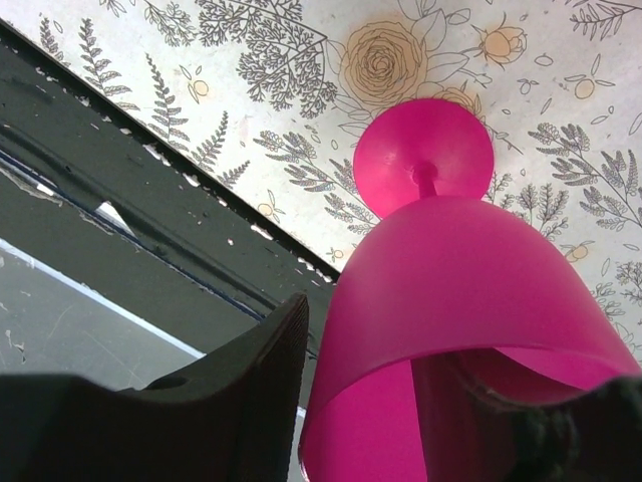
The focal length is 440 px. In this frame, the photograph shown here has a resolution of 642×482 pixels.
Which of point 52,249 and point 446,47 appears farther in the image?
point 52,249

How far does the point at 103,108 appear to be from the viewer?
235mm

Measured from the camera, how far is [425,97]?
0.210 metres

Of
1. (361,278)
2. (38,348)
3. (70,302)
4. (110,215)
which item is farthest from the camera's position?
(38,348)

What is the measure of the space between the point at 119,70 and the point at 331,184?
4.67 inches

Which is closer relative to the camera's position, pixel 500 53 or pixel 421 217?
pixel 421 217

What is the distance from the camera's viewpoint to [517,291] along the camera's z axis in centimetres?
9.2

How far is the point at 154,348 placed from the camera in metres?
0.334

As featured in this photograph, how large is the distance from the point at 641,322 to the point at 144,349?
35.5cm

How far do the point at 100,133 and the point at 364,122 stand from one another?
0.141 meters

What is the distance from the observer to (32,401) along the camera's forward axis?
34mm

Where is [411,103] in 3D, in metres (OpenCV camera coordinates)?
(0.045, -0.068, 0.212)

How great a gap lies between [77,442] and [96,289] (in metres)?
0.299

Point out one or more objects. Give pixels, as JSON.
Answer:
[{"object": "pink wine glass", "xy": [452, 281]}]

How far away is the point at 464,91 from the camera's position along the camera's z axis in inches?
8.12

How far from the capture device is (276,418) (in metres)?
0.093

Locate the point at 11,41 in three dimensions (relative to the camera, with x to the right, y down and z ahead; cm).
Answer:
(-14.7, -9.5, 22.1)

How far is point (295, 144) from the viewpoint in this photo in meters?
0.233
